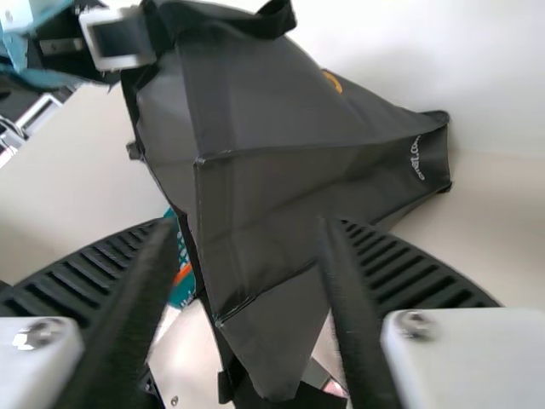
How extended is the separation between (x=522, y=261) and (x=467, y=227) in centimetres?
7.5

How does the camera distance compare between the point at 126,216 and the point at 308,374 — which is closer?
the point at 308,374

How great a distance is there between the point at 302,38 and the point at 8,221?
781 mm

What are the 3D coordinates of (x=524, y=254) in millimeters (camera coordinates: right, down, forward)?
(282, 57, 372)

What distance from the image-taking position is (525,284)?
35.4cm

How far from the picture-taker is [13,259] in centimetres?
80.9

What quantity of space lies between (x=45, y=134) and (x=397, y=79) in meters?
0.76

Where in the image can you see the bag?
[263, 196]

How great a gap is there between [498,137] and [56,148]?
0.88 m

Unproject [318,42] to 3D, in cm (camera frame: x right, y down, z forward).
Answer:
(6.8, -24.5, 50.4)

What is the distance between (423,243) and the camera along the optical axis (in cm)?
45.3

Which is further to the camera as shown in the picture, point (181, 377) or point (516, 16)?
point (181, 377)

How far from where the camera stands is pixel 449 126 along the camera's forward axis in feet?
1.56

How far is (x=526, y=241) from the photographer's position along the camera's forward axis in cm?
37.8

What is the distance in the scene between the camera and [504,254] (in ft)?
1.26

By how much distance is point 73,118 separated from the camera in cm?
78.2

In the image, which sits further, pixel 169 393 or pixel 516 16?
pixel 169 393

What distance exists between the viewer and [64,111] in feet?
2.53
